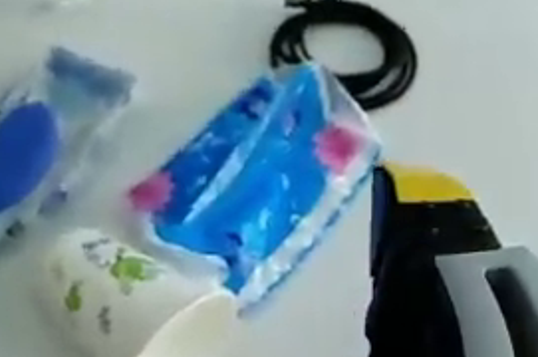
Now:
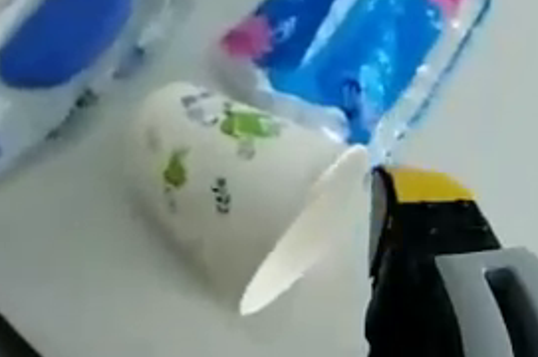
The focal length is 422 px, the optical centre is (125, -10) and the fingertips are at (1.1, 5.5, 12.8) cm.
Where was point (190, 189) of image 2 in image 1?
[83, 313]
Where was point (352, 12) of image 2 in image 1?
[238, 177]
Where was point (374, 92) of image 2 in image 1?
[253, 244]
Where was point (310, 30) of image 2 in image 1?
[196, 194]
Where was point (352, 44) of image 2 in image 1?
[238, 202]
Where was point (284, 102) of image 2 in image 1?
[169, 250]
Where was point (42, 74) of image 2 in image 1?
out of view
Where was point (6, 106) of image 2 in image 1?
out of view
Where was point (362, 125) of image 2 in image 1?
[240, 271]
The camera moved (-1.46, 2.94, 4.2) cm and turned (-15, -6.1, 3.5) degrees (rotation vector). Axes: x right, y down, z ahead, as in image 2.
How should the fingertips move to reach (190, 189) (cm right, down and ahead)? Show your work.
Same point in image 1: (83, 313)
Lens distortion: too large to triangulate
Depth ≈ 12.2 cm
Right of the camera ≈ 2.0 cm
Down from the camera ≈ 6.4 cm
From the fingertips = (right, down, depth) - fingertips = (2.0, 6.4, 12.2) - (1.1, 5.5, 12.8) = (0.9, 0.9, -0.6) cm
Between the fingers? yes
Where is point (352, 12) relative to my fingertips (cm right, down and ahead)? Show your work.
Same point in image 1: (238, 177)
Lens distortion: too large to triangulate
Depth ≈ 16.0 cm
Right of the camera ≈ 9.6 cm
Down from the camera ≈ 1.0 cm
From the fingertips = (right, down, depth) - fingertips = (9.6, 1.0, 16.0) - (1.1, 5.5, 12.8) = (8.5, -4.5, 3.2) cm
Between the fingers? no
